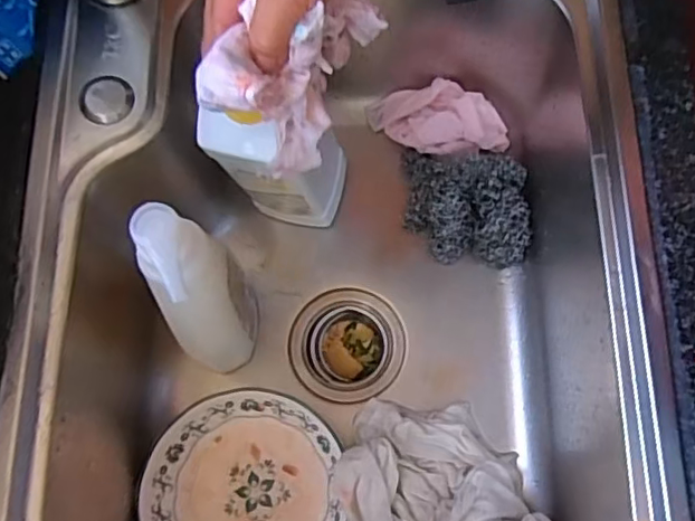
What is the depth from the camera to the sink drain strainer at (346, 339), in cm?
64.2
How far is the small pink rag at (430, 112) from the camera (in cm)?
64.4
